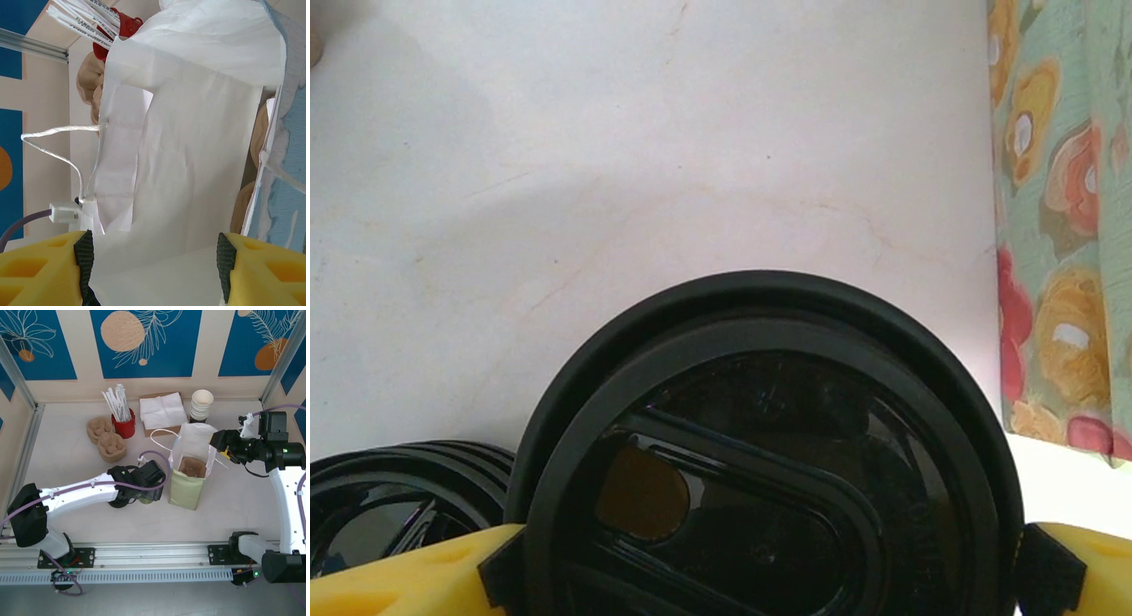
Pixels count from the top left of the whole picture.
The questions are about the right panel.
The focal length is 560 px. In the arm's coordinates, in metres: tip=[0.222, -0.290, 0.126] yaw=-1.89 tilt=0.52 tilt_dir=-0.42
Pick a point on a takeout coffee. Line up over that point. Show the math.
Takeout coffee: pixel (767, 500)
Going straight down, the gripper lands at: (777, 550)
Error right in the image ≈ -0.002 m
Error up in the image ≈ 0.010 m
Image right, in the arm's axes = (cos(yaw), sin(yaw)) = (cos(-1.89), sin(-1.89)) = (-0.314, -0.949)
Image up, in the arm's axes = (-sin(yaw), cos(yaw)) = (0.949, -0.314)
Move = error right × image right + error up × image up = -0.002 × (-0.314, -0.949) + 0.010 × (0.949, -0.314) = (0.010, -0.001) m
Goal = tip + move = (0.222, -0.290) + (0.010, -0.001) = (0.232, -0.291) m
Distance to move = √(0.010² + (-0.001)²) = 0.010 m
Lined up already (within 0.02 m)? 0.010 < 0.02, so yes
